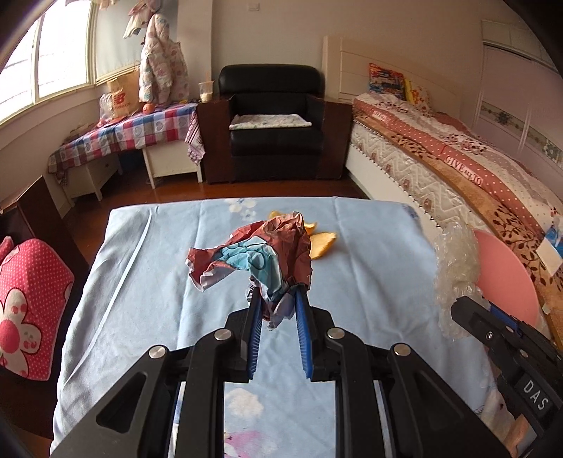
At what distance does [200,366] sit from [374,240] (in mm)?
296

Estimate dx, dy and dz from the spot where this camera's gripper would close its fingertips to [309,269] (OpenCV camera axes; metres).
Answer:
(0.019, -0.015, 0.008)

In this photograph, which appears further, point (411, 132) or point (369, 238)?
point (411, 132)

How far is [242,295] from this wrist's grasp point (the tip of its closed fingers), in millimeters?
113

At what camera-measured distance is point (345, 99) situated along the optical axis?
5.044 ft

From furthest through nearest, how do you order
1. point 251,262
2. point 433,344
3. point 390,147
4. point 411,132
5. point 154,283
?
point 390,147 → point 411,132 → point 154,283 → point 433,344 → point 251,262

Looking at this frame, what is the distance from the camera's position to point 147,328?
0.190 metres

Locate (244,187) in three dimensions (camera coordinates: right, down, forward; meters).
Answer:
(-0.226, -0.328, 1.348)

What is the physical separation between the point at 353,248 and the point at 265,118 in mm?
1272

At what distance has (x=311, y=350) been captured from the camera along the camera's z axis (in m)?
0.073

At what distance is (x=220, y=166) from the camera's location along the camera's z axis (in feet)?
4.154

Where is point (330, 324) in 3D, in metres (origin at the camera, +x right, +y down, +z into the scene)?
(0.022, 0.038, 0.090)

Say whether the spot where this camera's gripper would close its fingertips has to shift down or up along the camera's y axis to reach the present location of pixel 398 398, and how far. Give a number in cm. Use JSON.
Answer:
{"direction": "down", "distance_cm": 1.7}

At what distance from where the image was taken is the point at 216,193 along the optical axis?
4.256 feet

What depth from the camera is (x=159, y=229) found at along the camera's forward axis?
296mm

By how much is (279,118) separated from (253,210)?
1.237 meters

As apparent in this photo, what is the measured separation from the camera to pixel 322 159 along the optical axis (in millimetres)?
1321

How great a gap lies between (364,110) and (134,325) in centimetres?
151.0

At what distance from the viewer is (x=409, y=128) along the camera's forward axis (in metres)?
0.797

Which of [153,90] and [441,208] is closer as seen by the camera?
[441,208]

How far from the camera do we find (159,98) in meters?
1.200

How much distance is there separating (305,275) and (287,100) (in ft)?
5.514

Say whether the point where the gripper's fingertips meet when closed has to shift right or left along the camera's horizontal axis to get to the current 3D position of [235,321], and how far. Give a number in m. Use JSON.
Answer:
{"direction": "left", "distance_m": 0.020}

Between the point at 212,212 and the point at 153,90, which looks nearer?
the point at 212,212

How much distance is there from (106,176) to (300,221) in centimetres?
193.1

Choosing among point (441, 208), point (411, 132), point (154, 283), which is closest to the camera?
point (154, 283)

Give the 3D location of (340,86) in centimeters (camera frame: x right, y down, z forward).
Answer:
(51.6, -129.8, 146.4)
